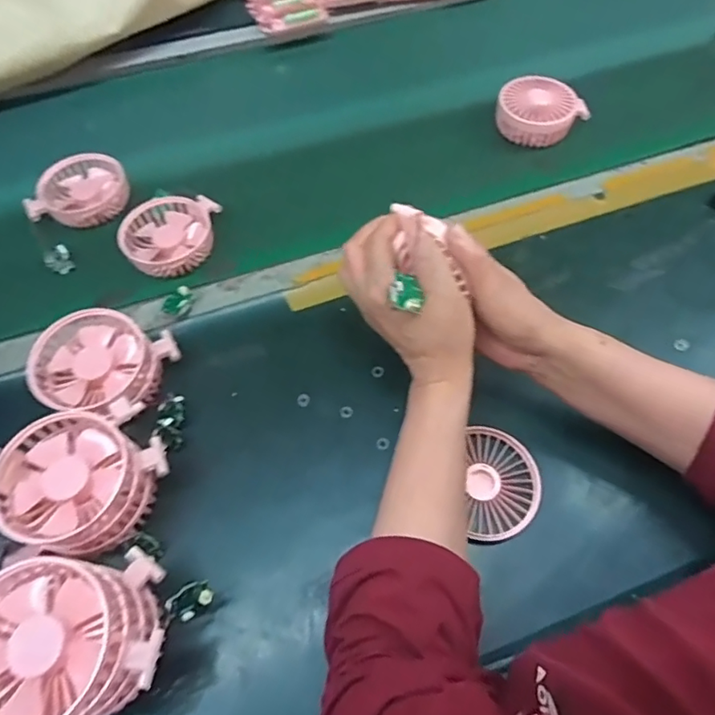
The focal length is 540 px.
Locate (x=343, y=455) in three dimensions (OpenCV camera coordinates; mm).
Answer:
(-11, 82, 461)

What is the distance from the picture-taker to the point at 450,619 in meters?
0.33

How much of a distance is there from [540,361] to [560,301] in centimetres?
14.1

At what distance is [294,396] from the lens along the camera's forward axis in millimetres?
486

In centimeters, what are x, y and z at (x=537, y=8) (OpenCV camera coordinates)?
(27.3, -53.0, 79.1)

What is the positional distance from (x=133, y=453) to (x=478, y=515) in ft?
0.87

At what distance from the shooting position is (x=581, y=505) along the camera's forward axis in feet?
1.42

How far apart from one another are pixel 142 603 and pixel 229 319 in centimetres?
24.7

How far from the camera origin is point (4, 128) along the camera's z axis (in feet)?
2.26

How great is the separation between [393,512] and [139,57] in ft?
2.37

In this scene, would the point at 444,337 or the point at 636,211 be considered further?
the point at 636,211

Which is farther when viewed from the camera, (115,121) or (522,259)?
(115,121)

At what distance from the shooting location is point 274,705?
384mm

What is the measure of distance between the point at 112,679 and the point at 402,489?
0.20m

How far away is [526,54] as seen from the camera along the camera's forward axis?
0.78 metres

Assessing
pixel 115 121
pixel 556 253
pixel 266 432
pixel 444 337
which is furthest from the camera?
pixel 115 121

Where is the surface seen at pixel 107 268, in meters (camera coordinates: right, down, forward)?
(-0.264, -0.095, 0.575)

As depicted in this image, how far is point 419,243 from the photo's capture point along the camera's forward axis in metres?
0.38

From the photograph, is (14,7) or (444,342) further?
(14,7)

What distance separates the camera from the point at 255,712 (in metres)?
0.38

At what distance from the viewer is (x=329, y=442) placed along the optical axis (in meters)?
0.47

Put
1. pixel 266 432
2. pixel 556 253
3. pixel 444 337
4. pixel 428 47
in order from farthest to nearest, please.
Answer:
pixel 428 47, pixel 556 253, pixel 266 432, pixel 444 337

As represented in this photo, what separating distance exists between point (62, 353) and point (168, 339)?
86 millimetres
